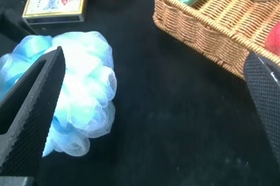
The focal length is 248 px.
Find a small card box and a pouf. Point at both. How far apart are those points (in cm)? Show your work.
Small card box: pixel (55, 2), depth ~ 39.5 cm
Pouf: pixel (84, 86), depth ~ 23.5 cm
Offset in the image plane ~ 14.8 cm
Depth offset = 39.5 - 23.5 = 16.0 cm
Distance = sqrt(offset in the image plane**2 + depth offset**2) = sqrt(14.8**2 + 16.0**2) = 21.8 cm
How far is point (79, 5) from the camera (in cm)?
38.8
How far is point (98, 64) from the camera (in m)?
0.250
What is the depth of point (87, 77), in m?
0.240
